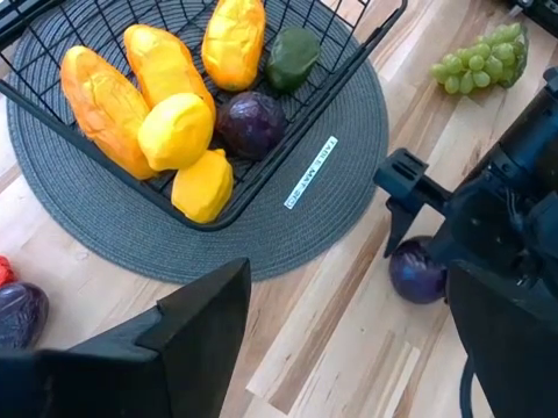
[INFO] in-hand camera vertical offset from the tool axis to the purple eggplant @ (11, 324): 11.2 centimetres down.
[INFO] lateral correction for the purple eggplant @ (11, 324): 23.5 centimetres to the left.
[INFO] remaining stroke from the fingertips to the purple eggplant @ (11, 324): 12.7 centimetres.
